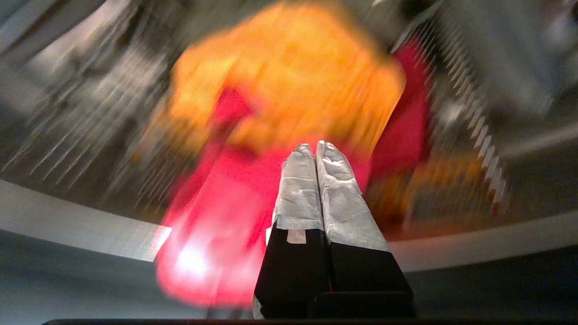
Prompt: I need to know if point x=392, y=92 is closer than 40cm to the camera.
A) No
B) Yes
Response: B)

